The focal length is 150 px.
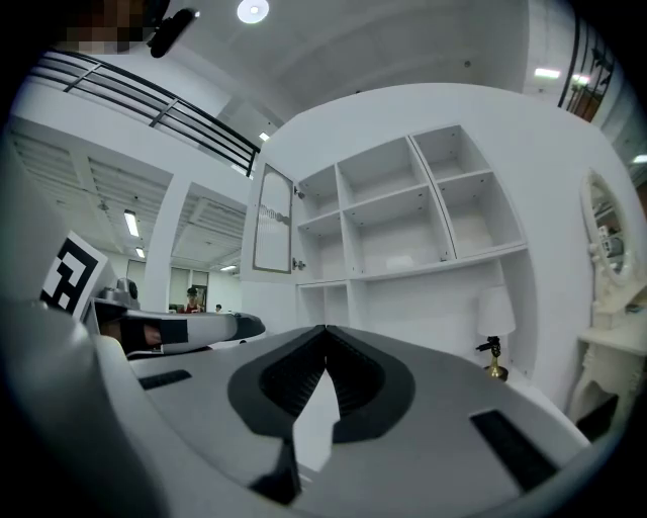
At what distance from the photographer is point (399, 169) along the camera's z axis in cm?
81.1

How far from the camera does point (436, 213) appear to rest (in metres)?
0.519

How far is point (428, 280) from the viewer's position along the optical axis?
2.162 feet

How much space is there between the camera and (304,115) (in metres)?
1.673

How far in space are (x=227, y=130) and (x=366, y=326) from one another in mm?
3272

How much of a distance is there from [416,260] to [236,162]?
2665 millimetres

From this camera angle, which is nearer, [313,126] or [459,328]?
[459,328]

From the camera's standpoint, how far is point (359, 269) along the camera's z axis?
745mm

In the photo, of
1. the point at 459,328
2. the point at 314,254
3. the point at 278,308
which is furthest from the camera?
the point at 278,308

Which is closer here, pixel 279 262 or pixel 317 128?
pixel 279 262

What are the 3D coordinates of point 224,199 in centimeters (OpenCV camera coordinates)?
(-129.7, -71.3, 169.1)

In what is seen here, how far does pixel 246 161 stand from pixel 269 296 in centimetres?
226.5

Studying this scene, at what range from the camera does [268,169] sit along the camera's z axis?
28.50 inches

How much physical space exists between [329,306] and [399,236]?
0.576m

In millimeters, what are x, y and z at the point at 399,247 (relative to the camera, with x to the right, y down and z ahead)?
(391, -42, 760)

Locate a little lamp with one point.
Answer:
(493, 322)

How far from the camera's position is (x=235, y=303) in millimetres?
4729

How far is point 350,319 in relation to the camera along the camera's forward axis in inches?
22.85
